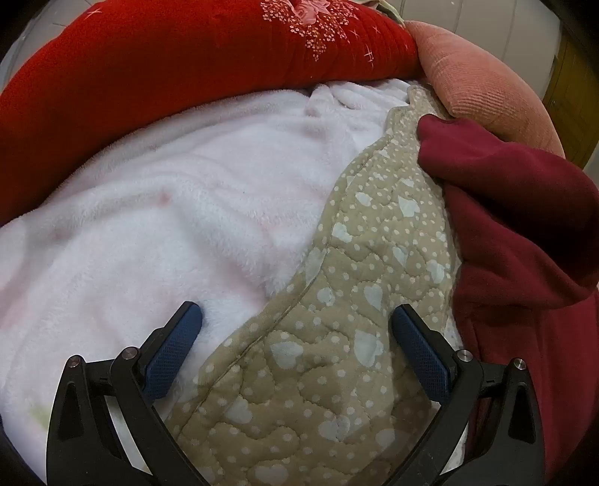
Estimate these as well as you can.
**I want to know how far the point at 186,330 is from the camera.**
8.5 cm.

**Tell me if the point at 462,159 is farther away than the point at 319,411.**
Yes.

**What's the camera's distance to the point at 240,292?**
10.1 cm.

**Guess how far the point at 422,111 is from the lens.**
26.1 cm.

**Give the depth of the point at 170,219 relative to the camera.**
12.0 cm.

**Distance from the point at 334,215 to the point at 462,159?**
11.8 cm.

